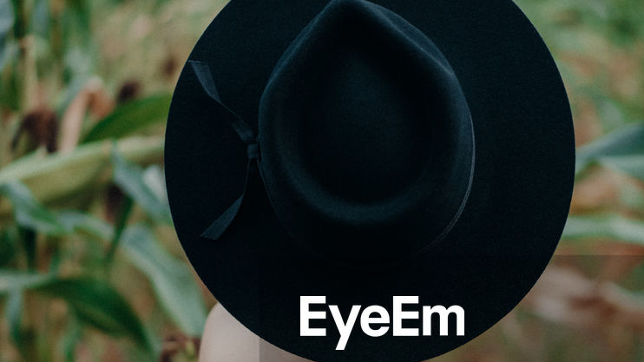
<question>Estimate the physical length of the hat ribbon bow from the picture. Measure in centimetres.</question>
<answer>15.5</answer>
